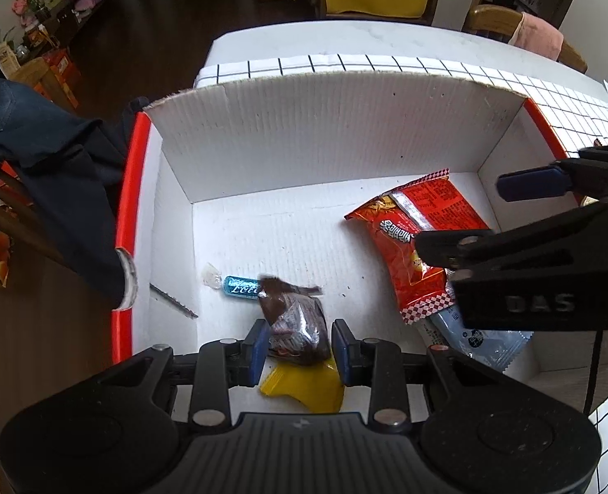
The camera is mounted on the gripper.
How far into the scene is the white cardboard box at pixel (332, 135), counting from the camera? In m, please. The white cardboard box at pixel (332, 135) sits about 0.210 metres away.
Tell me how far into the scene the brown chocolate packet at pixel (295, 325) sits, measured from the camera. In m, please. 0.153 metres.
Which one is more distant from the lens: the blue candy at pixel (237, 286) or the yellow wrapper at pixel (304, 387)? The more distant is the blue candy.
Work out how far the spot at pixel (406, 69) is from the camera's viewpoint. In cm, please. Maybe 34.1 centimetres.
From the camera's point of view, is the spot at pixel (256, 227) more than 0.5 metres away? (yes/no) No.
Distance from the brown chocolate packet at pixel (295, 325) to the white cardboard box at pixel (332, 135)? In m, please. About 0.134 metres apart.
